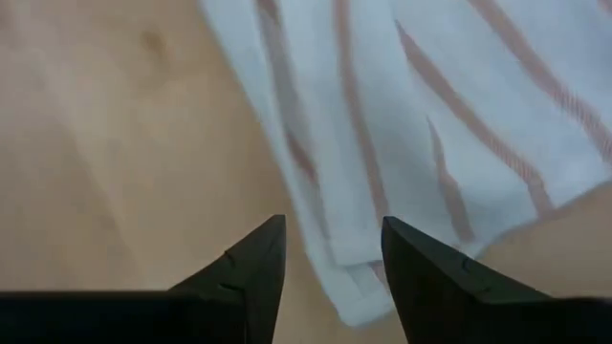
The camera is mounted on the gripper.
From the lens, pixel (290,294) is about 16.5 cm away.
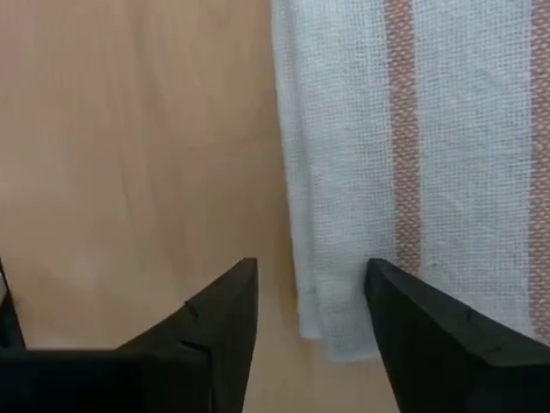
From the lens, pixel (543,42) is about 8.7 cm away.
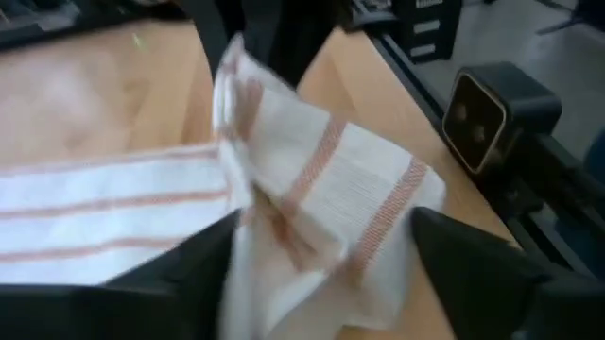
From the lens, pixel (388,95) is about 24.7 cm away.
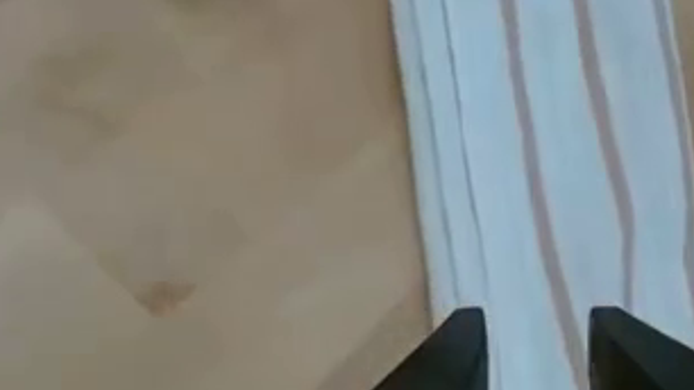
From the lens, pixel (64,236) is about 21.2 cm away.
